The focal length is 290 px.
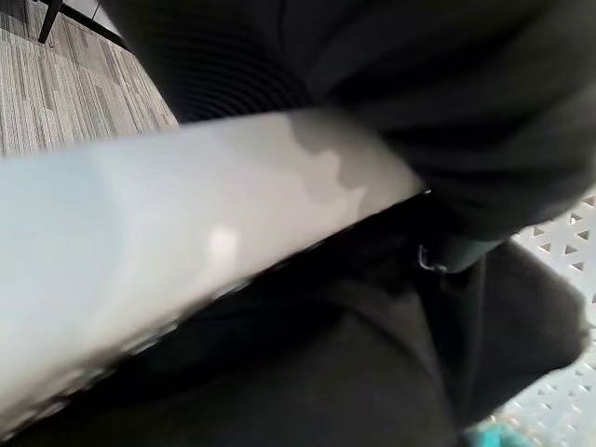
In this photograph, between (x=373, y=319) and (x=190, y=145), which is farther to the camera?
(x=373, y=319)

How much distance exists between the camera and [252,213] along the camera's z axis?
0.227 feet

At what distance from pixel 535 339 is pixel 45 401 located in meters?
0.20

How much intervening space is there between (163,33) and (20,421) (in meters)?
0.10

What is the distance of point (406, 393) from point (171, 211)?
8.9 centimetres

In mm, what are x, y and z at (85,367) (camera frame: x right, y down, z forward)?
(-48, 28, 64)

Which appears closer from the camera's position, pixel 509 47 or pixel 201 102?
pixel 509 47

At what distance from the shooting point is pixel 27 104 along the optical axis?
0.80 metres

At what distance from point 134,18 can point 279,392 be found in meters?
0.10

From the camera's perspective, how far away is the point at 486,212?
3.17 inches

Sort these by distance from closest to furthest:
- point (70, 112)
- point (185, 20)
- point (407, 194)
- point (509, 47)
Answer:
point (509, 47)
point (185, 20)
point (407, 194)
point (70, 112)

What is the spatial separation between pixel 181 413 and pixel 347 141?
8.2 centimetres

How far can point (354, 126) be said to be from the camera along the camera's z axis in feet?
0.26

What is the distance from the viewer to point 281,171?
7.3cm

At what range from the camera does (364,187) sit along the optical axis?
3.16 inches

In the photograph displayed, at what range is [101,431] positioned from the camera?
2.75 inches

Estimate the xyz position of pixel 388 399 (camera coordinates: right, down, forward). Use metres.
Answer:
(0.026, 0.050, 0.091)

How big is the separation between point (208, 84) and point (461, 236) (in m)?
0.09

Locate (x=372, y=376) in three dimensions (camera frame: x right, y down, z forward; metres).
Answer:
(0.021, 0.043, 0.091)

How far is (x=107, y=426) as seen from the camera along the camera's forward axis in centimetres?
7.1

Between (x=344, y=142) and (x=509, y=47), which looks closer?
(x=509, y=47)

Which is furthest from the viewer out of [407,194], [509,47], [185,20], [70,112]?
[70,112]

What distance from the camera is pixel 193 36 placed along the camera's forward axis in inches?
2.97
